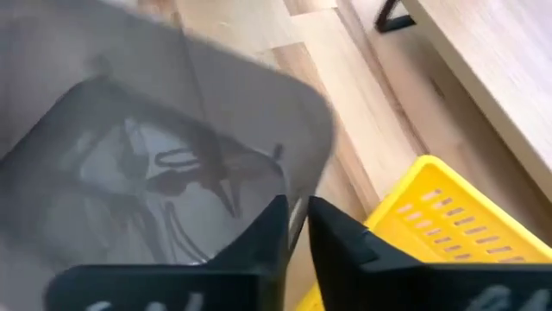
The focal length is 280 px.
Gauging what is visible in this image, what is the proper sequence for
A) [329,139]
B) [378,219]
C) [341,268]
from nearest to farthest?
[341,268] → [378,219] → [329,139]

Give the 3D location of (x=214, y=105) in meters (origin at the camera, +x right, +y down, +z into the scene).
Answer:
(-0.045, -0.039, 0.210)

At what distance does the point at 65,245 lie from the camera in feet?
0.558

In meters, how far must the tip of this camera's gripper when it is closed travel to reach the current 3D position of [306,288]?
0.088

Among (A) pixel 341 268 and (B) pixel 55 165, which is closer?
(A) pixel 341 268

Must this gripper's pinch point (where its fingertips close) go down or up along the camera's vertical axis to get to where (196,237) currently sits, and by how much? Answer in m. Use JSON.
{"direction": "down", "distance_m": 0.032}

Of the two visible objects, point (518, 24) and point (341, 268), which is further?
point (518, 24)

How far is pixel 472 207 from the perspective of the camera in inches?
5.42

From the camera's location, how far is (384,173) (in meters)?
0.201

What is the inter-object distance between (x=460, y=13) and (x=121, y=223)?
28.2 centimetres

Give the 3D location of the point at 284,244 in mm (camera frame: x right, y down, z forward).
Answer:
(3, 23, 72)

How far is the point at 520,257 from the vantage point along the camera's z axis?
13.8 centimetres

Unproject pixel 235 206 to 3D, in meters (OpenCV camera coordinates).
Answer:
(-0.026, 0.032, 0.186)

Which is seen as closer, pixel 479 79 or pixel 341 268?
pixel 341 268

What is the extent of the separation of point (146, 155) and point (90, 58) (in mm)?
94

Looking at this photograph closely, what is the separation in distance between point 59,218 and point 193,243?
0.086 meters

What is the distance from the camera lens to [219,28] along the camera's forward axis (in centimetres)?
23.6

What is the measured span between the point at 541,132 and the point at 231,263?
0.207 m

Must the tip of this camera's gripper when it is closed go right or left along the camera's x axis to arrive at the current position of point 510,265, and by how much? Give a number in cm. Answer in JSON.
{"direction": "right", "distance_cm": 2.0}

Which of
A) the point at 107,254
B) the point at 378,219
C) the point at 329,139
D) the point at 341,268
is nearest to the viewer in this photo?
the point at 341,268

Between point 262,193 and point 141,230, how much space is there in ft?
0.265

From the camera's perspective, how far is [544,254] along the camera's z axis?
0.129 meters

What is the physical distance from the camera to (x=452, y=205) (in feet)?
0.478

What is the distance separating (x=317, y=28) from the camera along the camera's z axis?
0.790 ft

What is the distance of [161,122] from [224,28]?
0.098 m

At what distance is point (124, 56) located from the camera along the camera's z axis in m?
0.216

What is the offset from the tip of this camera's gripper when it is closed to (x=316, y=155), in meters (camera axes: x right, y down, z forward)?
(0.020, -0.020, 0.093)
